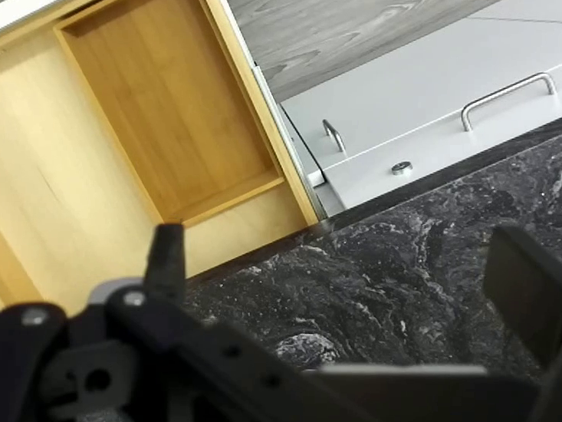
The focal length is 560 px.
If I'm looking through this camera, how far away is pixel (215, 36)? Report lengths in m. Answer: About 0.571 m
What distance is pixel (225, 250) from the camera at? Report lengths in m. Answer: About 0.666 m
the depth at pixel (211, 139)? Report lengths in m. Answer: About 0.663 m
